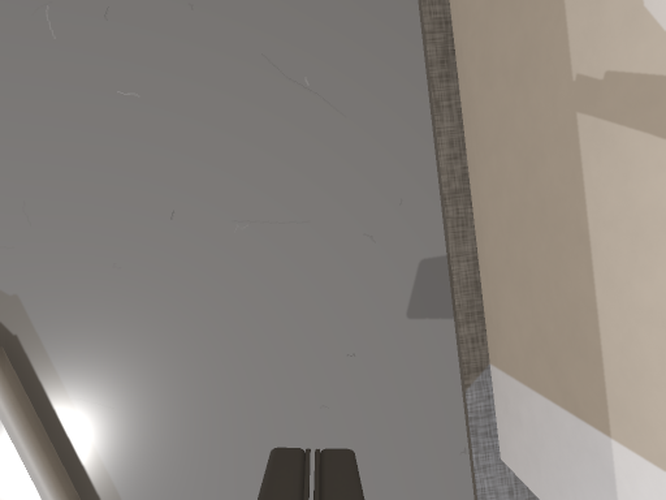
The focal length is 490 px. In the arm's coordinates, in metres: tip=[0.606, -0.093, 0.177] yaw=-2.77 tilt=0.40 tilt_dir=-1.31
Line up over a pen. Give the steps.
Pen: pixel (31, 438)
Where the gripper would land: (305, 385)
Gap right in the image ~ -0.102 m
Gap up in the image ~ -0.018 m
Image right, in the arm's axes = (cos(yaw), sin(yaw)) = (cos(-2.77), sin(-2.77)) = (-0.932, -0.363)
Image up, in the arm's axes = (-sin(yaw), cos(yaw)) = (0.363, -0.932)
Move = gap right * image right + gap up * image up = -0.102 * (-0.932, -0.363) + (-0.018) * (0.363, -0.932) = (0.089, 0.054) m
New position = tip + move = (0.606, -0.093) + (0.089, 0.054) = (0.695, -0.039) m
Length of the move = sqrt(0.089**2 + 0.054**2) = 0.104 m
Lined up before the move (within 0.02 m)? 0.104 >= 0.02, so no
